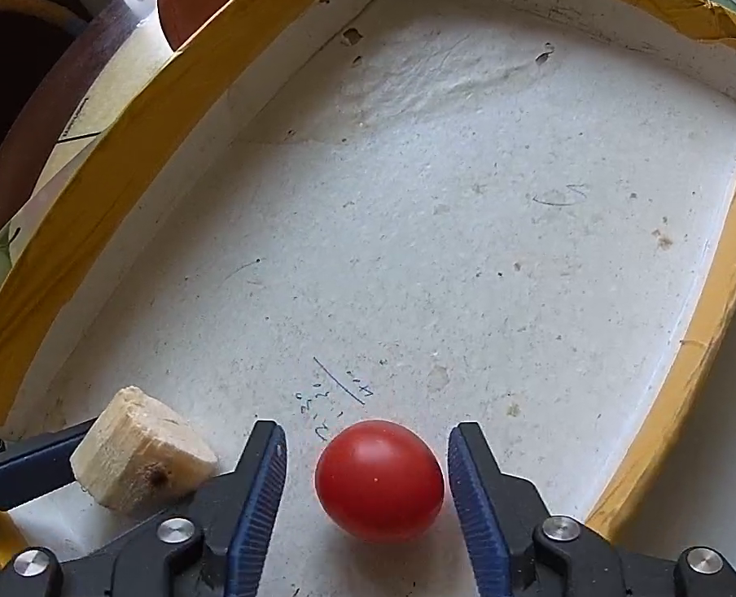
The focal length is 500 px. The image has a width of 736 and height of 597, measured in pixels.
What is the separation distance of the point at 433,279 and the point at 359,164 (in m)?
0.056

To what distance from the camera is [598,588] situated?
62 mm

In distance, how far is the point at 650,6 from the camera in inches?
5.93

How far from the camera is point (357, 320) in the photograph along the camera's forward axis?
0.157 meters

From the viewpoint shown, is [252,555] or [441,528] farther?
[441,528]

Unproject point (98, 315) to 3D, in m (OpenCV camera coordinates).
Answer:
(-0.111, 0.007, 0.185)

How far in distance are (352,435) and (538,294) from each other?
0.071m

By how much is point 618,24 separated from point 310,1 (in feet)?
0.432

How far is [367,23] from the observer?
21.0cm

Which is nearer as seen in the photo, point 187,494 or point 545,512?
point 545,512

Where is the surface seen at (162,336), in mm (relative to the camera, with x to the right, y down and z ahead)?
(-76, 14, 173)

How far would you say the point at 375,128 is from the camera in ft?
0.611

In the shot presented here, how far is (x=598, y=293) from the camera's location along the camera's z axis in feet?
0.461

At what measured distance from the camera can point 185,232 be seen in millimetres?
189

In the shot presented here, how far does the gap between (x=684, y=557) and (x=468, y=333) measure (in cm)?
9.1

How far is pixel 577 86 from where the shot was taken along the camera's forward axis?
171 mm

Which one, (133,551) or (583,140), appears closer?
(133,551)

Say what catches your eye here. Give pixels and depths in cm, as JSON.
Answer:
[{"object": "tomato", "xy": [379, 481], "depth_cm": 10.6}]
